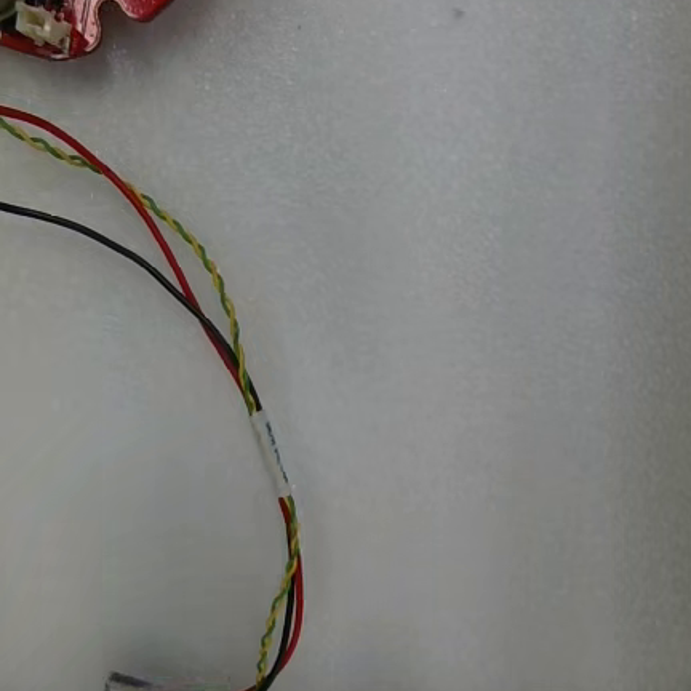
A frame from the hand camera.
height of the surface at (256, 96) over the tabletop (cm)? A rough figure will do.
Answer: 0
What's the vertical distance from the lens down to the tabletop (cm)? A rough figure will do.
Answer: 17
